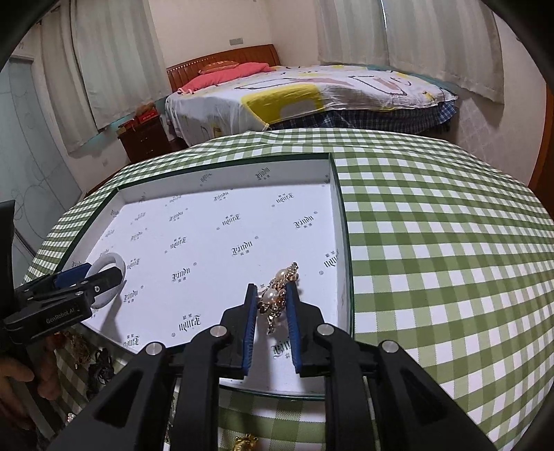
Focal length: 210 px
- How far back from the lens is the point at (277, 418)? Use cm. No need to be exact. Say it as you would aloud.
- Nine centimetres.
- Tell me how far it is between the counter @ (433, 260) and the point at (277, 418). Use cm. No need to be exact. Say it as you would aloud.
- Sixteen centimetres.
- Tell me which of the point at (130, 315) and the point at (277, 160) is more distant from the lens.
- The point at (277, 160).
